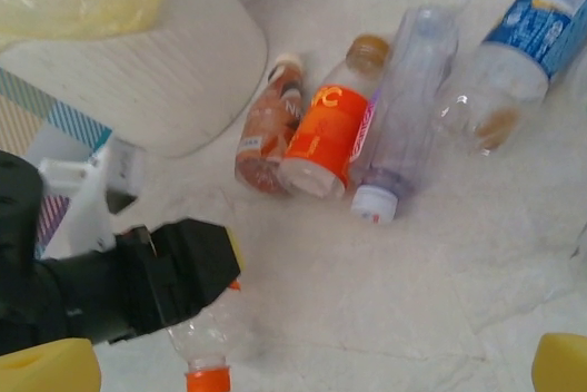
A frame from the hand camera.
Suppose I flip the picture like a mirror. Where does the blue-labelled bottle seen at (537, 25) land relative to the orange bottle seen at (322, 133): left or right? Left
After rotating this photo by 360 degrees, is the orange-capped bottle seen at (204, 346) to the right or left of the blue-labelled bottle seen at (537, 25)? Left
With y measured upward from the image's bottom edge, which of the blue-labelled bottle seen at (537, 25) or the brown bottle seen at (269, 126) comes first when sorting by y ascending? The brown bottle
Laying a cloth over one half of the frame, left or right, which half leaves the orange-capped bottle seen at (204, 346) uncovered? Right
